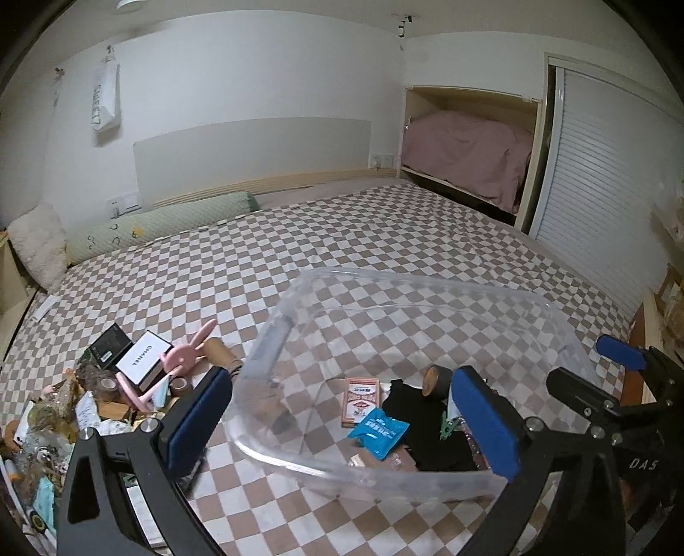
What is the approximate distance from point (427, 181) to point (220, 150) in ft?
3.760

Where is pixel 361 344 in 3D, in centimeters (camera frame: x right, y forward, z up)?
(3.9, 44.8, -8.8)

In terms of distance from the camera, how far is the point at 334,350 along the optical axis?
0.480 metres

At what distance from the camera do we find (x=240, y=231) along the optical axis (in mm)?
896

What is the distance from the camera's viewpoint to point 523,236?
0.887 m

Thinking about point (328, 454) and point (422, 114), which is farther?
point (422, 114)

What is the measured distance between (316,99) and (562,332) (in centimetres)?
127.1

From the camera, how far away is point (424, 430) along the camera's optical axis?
0.325 m

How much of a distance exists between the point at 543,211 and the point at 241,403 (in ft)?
3.905

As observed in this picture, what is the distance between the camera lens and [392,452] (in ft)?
1.016

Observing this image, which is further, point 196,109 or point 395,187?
point 395,187

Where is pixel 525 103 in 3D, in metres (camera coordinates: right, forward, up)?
(0.783, 0.673, 0.797)

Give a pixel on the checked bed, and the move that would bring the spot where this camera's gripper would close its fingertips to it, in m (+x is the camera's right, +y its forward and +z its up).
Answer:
(385, 239), offset (0.155, 0.728, 0.214)

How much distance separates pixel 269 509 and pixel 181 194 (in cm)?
115.7

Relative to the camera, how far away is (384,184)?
130.5 centimetres

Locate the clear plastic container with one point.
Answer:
[274,338]

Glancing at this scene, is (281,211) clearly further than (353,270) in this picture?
Yes

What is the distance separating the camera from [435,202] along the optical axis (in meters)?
1.137

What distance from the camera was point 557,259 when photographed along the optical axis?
30.19 inches
